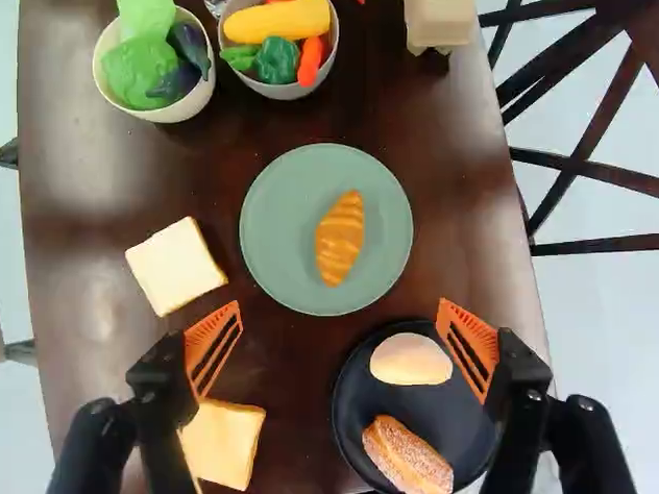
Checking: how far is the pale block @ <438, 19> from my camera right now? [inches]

Approx. 13.7 in.

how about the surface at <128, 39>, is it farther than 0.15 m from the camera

Yes.

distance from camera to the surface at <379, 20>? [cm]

Approx. 41.3 cm.

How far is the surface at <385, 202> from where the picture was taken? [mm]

Approx. 381 mm.

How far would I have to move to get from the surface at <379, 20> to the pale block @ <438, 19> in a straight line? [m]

Approx. 0.110 m.

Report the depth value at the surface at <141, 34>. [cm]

Approx. 31.3 cm.

